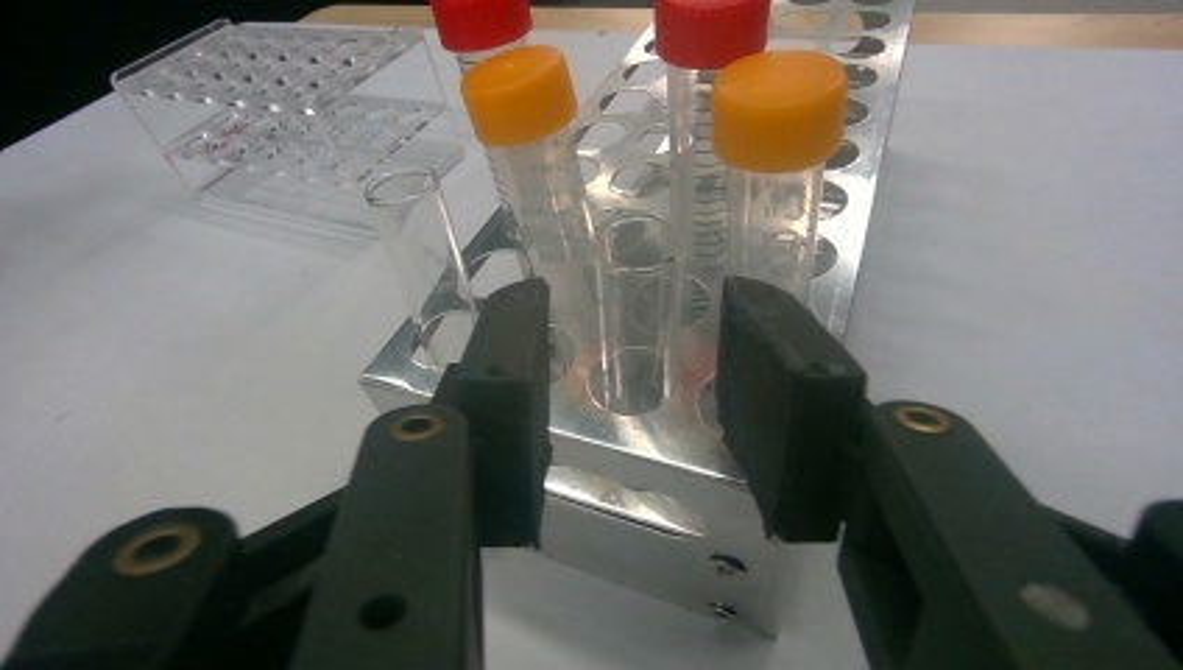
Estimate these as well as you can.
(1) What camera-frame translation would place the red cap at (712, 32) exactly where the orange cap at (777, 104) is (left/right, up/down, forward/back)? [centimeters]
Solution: Right 0.6 cm, then down 1.9 cm, then back 1.7 cm.
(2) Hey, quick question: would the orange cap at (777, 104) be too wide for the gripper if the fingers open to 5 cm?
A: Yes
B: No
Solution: B
